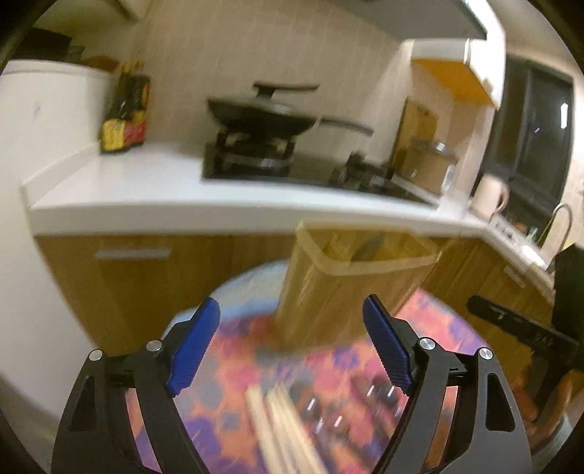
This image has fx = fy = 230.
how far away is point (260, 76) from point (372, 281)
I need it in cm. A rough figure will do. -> 84 cm.
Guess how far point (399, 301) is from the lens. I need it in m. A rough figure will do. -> 0.26 m.
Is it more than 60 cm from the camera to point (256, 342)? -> No.
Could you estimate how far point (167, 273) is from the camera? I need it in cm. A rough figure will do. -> 36 cm.
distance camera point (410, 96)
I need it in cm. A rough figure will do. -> 90 cm.
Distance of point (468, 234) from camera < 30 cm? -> No.
